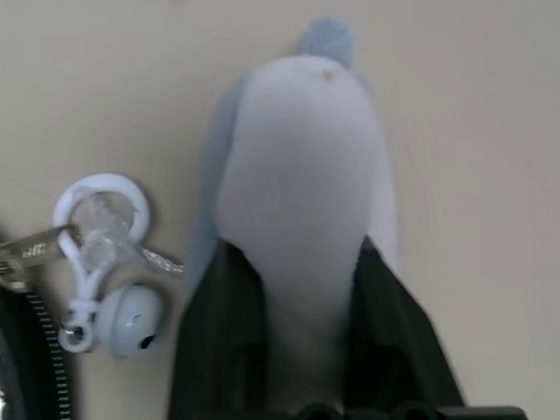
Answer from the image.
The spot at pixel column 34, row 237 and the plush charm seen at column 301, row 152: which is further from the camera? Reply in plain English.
Probably the spot at pixel column 34, row 237.
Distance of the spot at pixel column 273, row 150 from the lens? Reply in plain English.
Looks like 4.7 in.
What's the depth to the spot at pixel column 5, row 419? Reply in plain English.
5.9 in from the camera.
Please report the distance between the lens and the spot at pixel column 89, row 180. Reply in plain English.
I'd estimate 6.5 in.
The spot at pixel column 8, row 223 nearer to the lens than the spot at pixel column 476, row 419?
No
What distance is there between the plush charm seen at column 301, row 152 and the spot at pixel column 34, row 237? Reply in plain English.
It's about 3.8 in.
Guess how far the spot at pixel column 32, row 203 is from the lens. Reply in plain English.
Depth: 6.3 in.
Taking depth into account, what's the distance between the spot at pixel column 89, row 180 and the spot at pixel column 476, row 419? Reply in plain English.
The distance is about 5.4 in.
